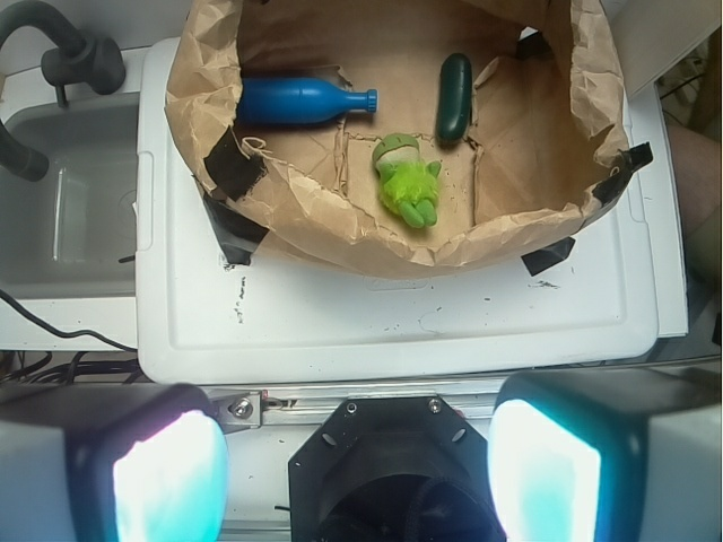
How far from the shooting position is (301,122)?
28.8 centimetres

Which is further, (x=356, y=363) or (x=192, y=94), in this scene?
(x=356, y=363)

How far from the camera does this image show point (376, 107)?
0.928 feet

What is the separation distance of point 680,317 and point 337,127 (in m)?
0.320

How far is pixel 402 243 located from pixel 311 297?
141mm

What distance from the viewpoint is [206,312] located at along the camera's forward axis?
29.3 centimetres

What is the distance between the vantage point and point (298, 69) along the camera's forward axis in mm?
297

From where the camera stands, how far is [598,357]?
0.916ft

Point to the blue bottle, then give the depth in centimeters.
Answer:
[299, 101], 27.8 centimeters

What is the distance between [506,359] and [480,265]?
0.138m

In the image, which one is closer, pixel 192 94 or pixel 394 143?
pixel 192 94

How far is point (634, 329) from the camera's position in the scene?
0.280 metres

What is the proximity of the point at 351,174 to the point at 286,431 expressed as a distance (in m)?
0.210

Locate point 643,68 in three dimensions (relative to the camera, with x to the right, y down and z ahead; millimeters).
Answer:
(241, -168, 271)

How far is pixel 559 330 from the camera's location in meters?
0.282

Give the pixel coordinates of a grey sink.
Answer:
(62, 192)

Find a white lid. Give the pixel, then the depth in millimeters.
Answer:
[394,316], 288 millimeters

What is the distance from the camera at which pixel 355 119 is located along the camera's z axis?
0.995 feet

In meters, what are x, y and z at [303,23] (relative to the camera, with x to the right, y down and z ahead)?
(-0.031, -0.196, 0.279)
